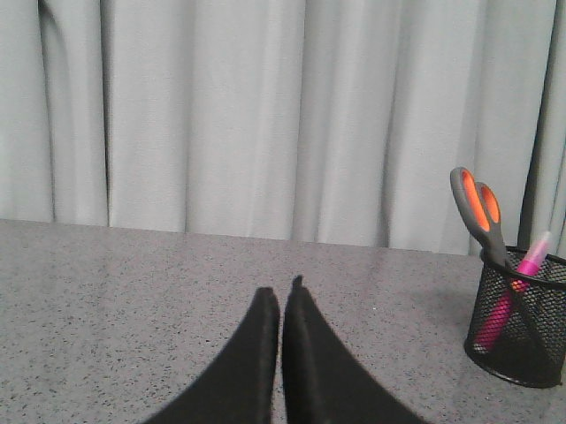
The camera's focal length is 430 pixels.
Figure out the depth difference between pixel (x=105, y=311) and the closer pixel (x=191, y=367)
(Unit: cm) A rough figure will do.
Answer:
approx. 7 cm
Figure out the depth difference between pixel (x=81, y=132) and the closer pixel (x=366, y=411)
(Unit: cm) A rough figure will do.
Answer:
approx. 52 cm
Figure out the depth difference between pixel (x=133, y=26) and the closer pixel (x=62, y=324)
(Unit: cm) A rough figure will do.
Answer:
approx. 17 cm
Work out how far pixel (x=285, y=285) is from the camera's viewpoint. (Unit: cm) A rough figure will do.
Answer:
approx. 50 cm
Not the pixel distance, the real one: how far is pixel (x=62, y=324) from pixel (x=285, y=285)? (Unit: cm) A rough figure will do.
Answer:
approx. 23 cm
